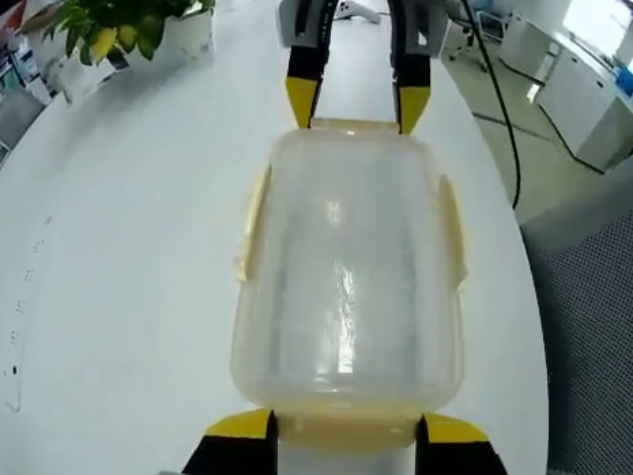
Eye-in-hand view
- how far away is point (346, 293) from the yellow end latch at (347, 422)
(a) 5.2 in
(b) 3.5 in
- b
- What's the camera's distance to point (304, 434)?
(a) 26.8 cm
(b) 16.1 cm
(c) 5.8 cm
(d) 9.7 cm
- d
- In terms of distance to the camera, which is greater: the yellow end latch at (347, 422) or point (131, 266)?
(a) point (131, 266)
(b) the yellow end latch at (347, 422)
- a
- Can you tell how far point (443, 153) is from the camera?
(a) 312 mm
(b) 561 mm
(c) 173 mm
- a
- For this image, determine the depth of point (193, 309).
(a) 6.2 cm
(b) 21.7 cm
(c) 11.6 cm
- b
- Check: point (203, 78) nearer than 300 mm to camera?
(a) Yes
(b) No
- b
